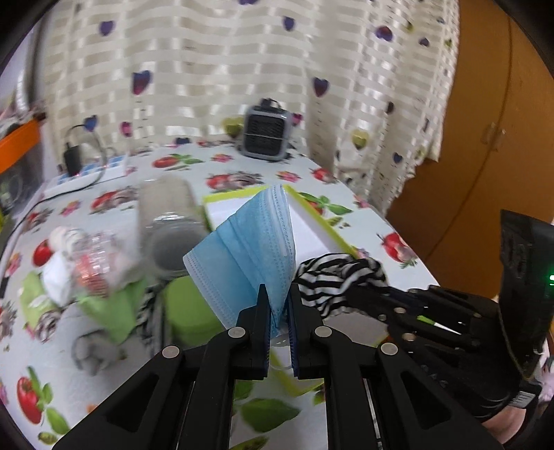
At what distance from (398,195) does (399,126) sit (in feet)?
1.094

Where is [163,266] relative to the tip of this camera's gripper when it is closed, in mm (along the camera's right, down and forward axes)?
(-103, -6, 44)

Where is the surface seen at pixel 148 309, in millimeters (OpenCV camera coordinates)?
(-110, 64, 152)

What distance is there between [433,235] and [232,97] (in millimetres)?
992

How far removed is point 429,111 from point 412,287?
756mm

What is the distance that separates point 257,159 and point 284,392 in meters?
0.491

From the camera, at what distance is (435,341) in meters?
0.085

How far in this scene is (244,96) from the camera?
1.642 feet

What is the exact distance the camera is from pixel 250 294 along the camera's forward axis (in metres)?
0.124

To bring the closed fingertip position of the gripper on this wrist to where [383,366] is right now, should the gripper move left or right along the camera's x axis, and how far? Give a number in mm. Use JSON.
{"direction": "right", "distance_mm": 37}

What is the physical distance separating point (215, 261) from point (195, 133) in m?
0.529

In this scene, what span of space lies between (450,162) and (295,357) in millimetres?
1017

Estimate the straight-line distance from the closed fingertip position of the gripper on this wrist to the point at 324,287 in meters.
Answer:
0.042

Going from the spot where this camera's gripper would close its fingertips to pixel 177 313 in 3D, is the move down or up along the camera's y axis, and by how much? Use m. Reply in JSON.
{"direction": "down", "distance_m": 0.026}

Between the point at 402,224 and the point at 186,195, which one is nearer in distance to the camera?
the point at 186,195

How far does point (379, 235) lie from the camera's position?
1.161 feet

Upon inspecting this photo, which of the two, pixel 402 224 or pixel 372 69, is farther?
pixel 402 224

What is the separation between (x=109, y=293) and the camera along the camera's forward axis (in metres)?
0.177

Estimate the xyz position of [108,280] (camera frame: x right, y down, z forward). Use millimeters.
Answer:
(-185, 50, 178)

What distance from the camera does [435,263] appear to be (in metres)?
0.819

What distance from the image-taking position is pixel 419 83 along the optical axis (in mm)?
524

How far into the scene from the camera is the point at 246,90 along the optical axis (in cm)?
48.8

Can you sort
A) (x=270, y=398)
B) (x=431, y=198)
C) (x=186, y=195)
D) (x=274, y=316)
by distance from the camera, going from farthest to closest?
(x=431, y=198), (x=186, y=195), (x=270, y=398), (x=274, y=316)

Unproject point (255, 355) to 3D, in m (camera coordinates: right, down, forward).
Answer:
(-0.008, 0.044, 0.070)

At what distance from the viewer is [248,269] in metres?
0.126

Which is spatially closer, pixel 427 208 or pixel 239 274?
pixel 239 274

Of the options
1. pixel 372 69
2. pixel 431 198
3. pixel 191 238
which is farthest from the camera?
pixel 431 198
